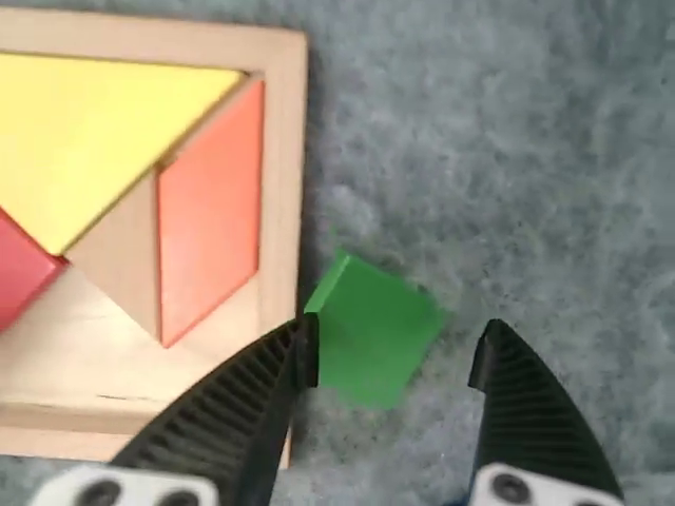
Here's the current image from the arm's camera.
the green square at pixel [374, 327] camera range - 131 mm.
range to the point at [138, 254] - 131 mm.
depth to the point at [307, 471] - 154 mm.
farther object (the point at [411, 471] | the tray at pixel [284, 158]) - The point at [411, 471].
the point at [578, 149] depth (from camera) - 129 mm.
the point at [547, 440] or the point at [271, 122] farther away - The point at [271, 122].
depth at the point at [321, 15] - 123 mm.
